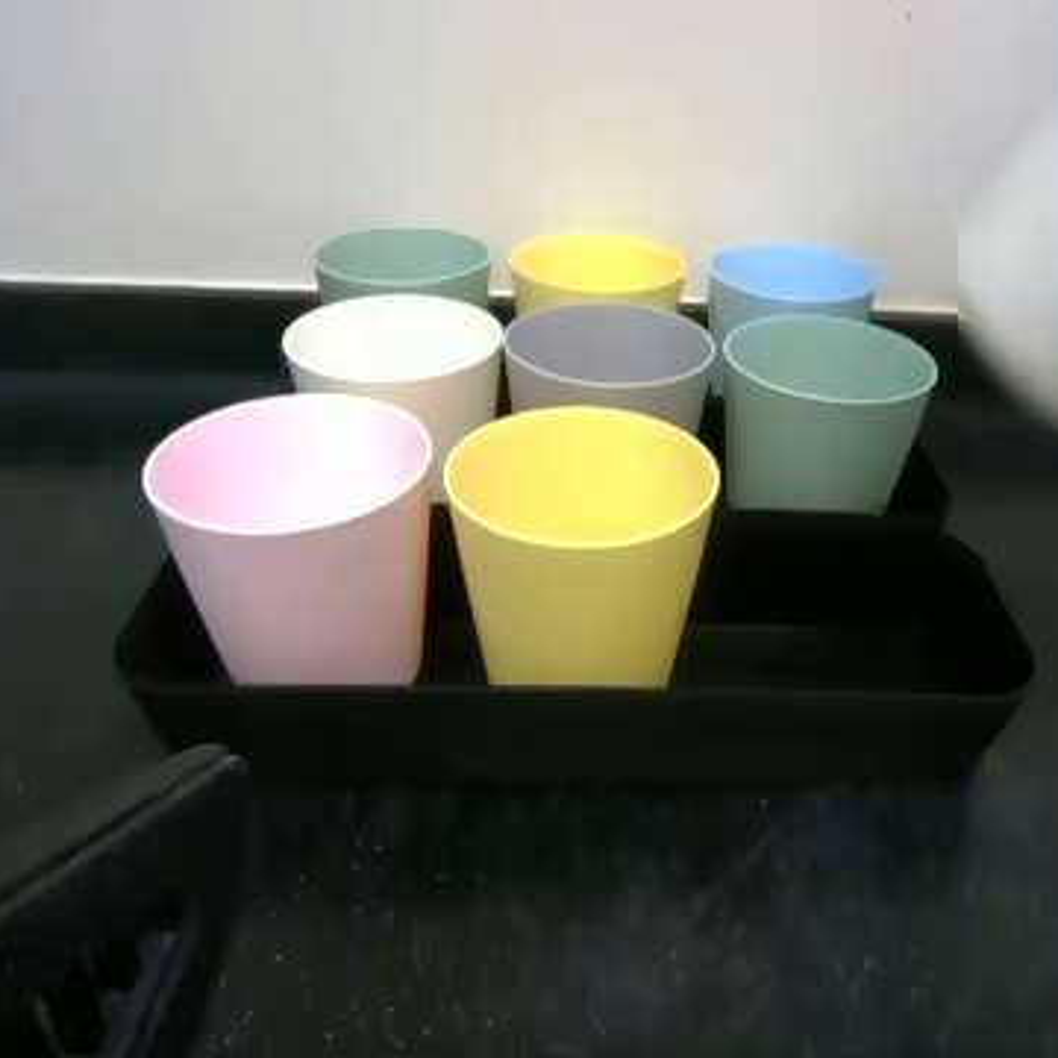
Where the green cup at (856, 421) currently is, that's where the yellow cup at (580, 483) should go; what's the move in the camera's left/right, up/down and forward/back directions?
92 mm to the right, 23 mm up, 35 mm forward
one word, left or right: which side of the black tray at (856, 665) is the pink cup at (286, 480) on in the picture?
left
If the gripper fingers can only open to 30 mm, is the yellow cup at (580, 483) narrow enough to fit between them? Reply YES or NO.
NO
